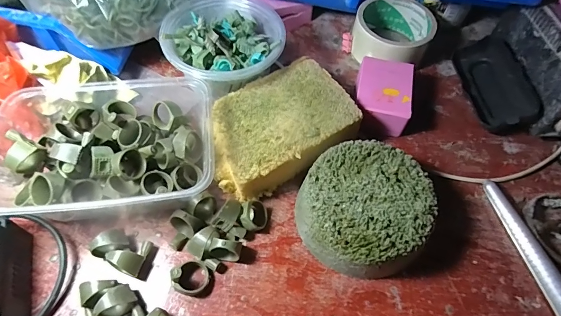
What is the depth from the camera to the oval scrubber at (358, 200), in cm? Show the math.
Edge pixels: (294, 209), (438, 209)
Physical size across the view ≈ 11.8 cm
Apparent size = 438 − 294 = 144 px
Focal length ≈ 340 px
Depth = focal length × physical size / apparent size = 340 × 11.8 / 144 = 27.9 cm
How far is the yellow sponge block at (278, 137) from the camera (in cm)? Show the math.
Edge pixels: (215, 179), (346, 91)
Physical size across the view ≈ 14.7 cm
Apparent size = √((346 − 215)² + (179 − 91)²) = 158 px
Depth = focal length × physical size / apparent size = 340 × 14.7 / 158 = 31.6 cm
